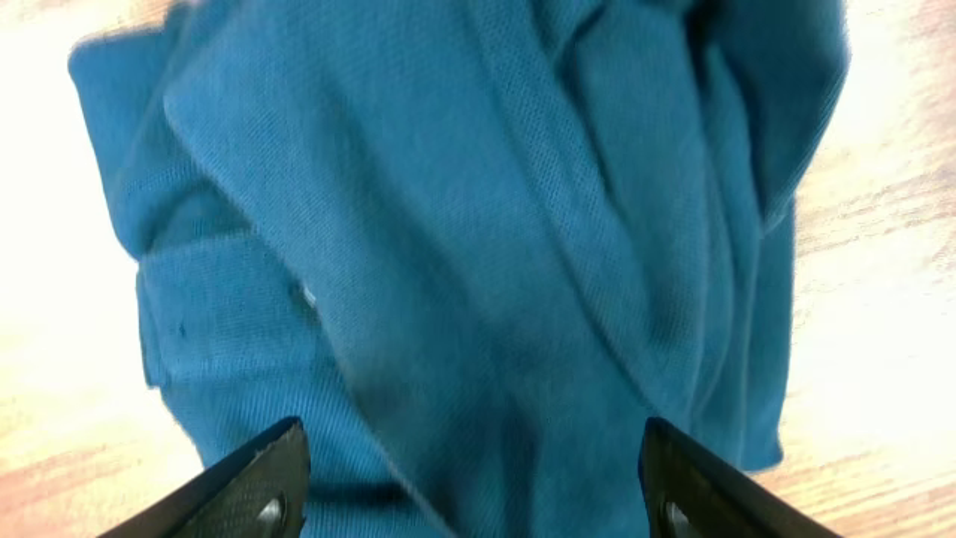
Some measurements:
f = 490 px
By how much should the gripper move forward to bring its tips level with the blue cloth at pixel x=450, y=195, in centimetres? 5.5cm.
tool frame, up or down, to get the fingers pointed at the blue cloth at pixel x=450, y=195 Up.
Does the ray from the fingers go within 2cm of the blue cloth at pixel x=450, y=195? No.
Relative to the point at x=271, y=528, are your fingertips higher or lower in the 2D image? Higher.
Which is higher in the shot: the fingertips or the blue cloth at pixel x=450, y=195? The blue cloth at pixel x=450, y=195.
